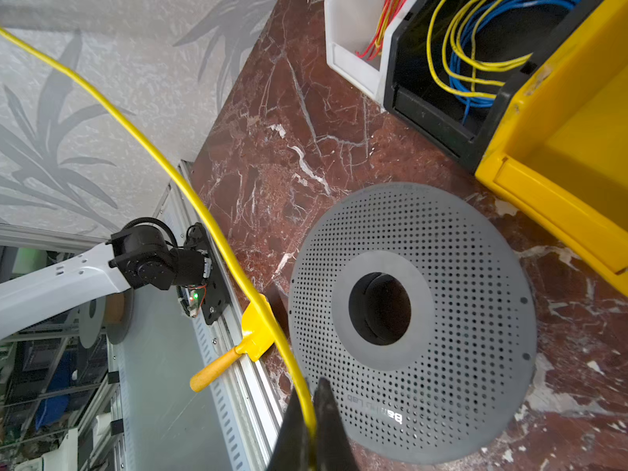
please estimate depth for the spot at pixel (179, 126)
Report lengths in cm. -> 63.2 centimetres
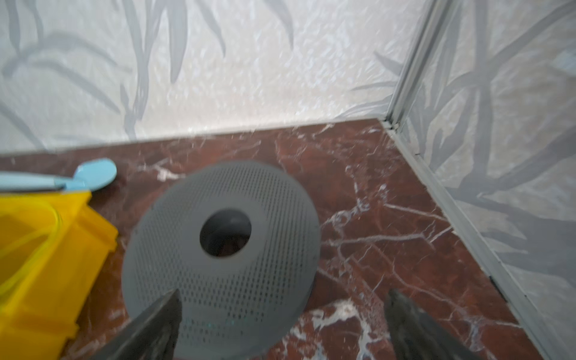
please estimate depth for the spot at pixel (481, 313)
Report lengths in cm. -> 21.8 centimetres
